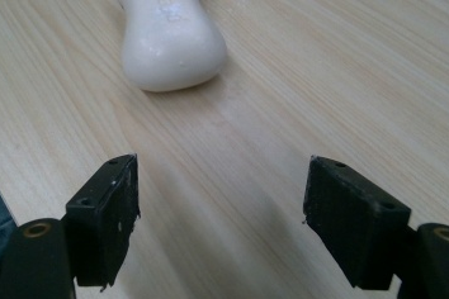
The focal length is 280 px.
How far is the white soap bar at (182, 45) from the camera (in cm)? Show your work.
Physical size ≈ 4.8 cm
Endpoints: (123, 45), (225, 45)
Size in the image = 225 - 123 = 102 px
Depth = focal length * physical size / size in the image = 280 * 4.8 / 102 = 13.2 cm
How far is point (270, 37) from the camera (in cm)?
16.2
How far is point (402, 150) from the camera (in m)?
0.135
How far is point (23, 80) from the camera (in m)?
0.153
